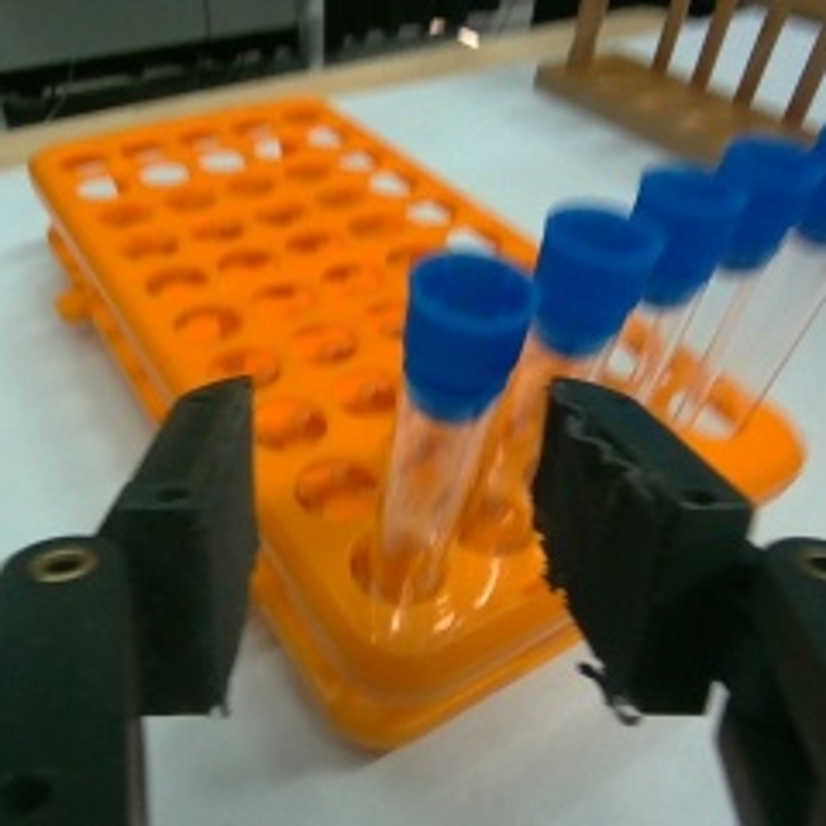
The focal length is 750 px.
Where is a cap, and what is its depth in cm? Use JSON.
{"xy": [686, 201], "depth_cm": 11.4}
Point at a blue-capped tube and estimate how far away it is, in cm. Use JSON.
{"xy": [473, 301], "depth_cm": 9.7}
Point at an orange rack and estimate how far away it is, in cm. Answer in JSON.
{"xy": [246, 218], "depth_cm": 24.2}
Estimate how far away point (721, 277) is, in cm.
13.5
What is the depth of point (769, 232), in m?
0.125
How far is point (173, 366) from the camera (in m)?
0.188
